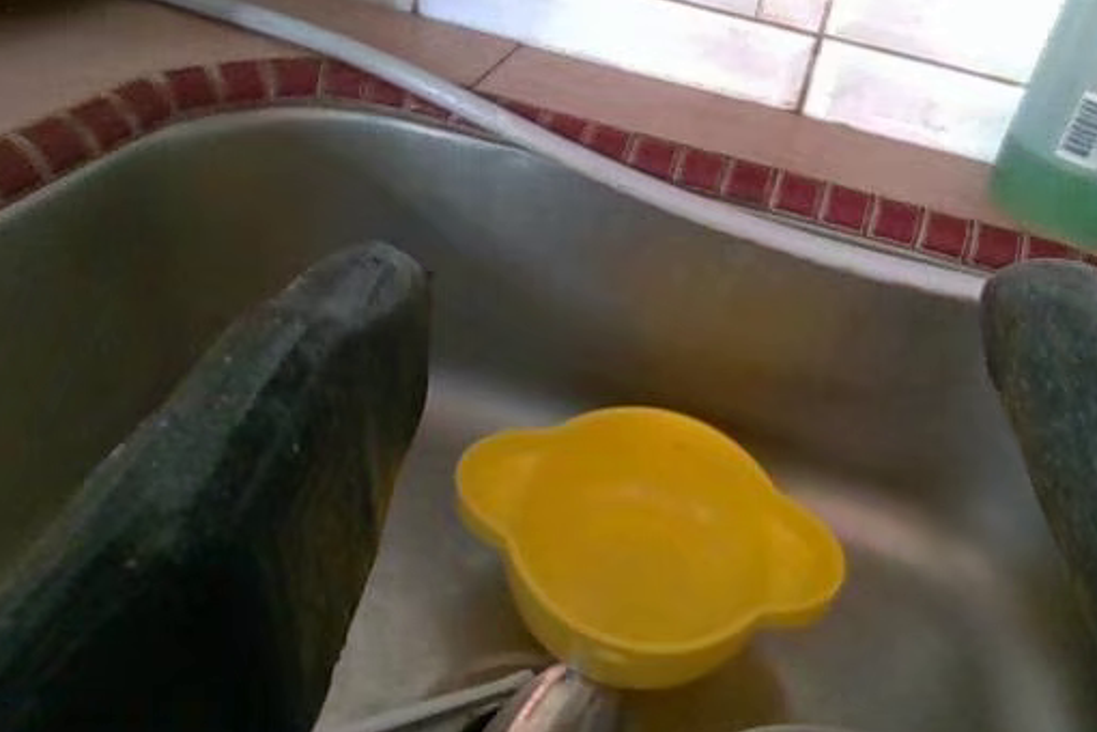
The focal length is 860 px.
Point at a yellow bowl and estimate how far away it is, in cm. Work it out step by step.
Location: (648, 541)
Edge pixels: (591, 412), (720, 665)
Apparent span = sqrt((720 - 591)^2 + (665 - 412)^2) = 284 px
Physical span: about 10.8 cm
Depth = focal length * physical span / apparent span = 860 * 10.8 / 284 = 32.7 cm
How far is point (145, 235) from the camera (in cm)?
31.1
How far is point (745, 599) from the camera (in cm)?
30.6
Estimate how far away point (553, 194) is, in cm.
33.9
